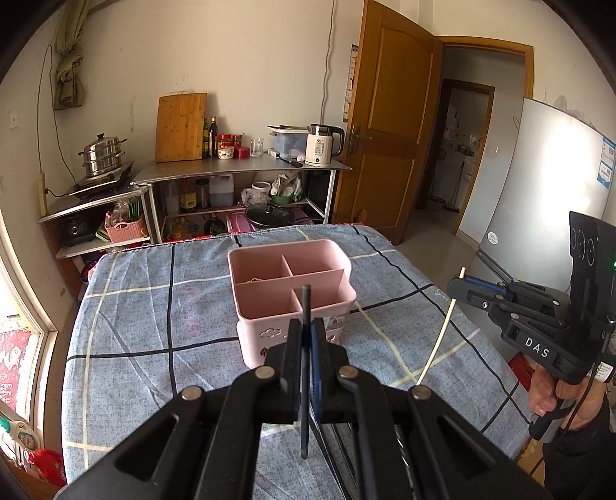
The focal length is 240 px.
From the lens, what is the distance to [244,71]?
3.598ft

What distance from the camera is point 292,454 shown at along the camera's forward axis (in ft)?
0.70

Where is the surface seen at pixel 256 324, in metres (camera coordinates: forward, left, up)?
(0.251, 0.053, -0.066)

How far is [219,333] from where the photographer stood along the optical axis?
344 mm

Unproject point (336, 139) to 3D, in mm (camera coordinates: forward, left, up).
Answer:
(1201, -178, 708)

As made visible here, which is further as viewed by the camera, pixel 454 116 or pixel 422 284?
pixel 454 116

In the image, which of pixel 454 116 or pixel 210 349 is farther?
pixel 454 116

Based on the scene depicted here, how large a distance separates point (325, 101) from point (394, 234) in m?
1.27

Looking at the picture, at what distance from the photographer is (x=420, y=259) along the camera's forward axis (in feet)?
6.50

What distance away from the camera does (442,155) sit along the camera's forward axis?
9.379ft

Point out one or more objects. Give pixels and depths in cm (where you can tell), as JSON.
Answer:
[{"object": "basket", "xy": [290, 287], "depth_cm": 29.8}, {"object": "bench", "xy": [154, 327], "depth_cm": 32.4}, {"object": "chopstick", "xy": [305, 369]}]

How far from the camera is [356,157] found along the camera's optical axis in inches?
55.05

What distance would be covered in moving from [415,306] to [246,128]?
146.0cm

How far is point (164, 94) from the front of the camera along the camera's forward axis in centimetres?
98.0

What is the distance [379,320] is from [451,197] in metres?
4.01

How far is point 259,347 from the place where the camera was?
11.10 inches

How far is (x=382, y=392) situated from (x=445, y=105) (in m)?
3.67

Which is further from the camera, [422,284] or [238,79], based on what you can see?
[238,79]
